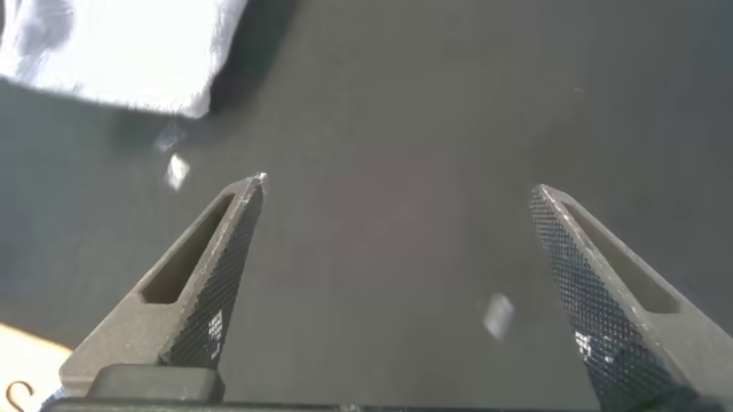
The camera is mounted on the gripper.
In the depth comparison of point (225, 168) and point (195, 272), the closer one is point (195, 272).
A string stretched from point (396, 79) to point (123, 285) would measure 31.5cm.
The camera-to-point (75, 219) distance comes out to 34.9cm.
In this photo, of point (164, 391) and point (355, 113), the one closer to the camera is point (164, 391).
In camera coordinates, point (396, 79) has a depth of 34.6cm.
